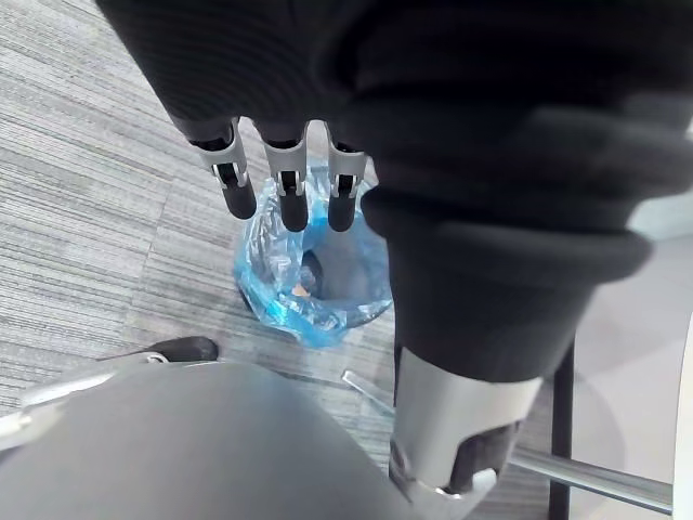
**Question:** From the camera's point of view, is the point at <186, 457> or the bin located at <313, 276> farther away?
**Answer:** bin located at <313, 276>

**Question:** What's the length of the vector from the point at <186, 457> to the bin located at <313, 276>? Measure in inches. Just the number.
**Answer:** 18.4

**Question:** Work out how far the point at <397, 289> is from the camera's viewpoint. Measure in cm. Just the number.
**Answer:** 7.1

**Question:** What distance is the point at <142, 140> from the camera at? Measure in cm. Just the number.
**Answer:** 53.3

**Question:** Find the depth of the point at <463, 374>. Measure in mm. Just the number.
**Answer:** 67

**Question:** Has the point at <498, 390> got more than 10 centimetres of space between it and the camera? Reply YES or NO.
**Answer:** NO

